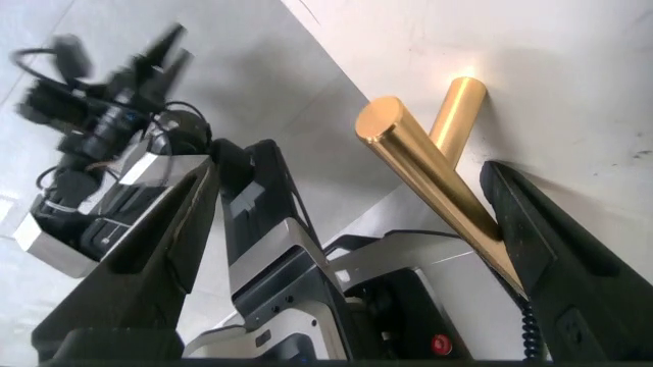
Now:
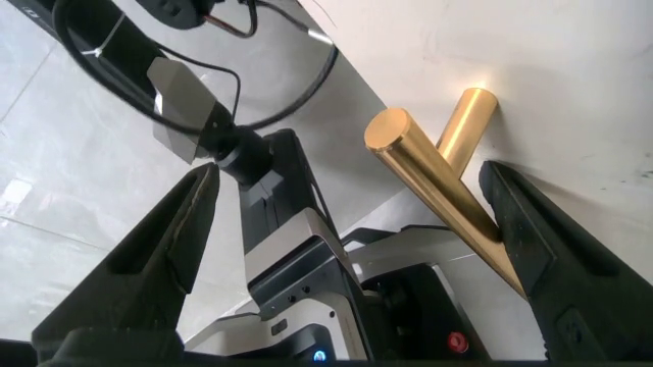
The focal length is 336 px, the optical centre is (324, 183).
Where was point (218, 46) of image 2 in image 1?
[200, 59]
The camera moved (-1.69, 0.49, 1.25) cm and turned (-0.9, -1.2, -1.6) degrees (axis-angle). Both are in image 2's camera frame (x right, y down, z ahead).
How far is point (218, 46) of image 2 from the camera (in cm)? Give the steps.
In image 1: (200, 59)
Lens distortion: small
Without the rotation = (200, 59) rotated by (0.9, 1.2, 1.6) degrees = (211, 51)
Parallax in x = 211 - 218 = -7 px, too small to triangulate
Depth by eye ≈ 59.2 cm
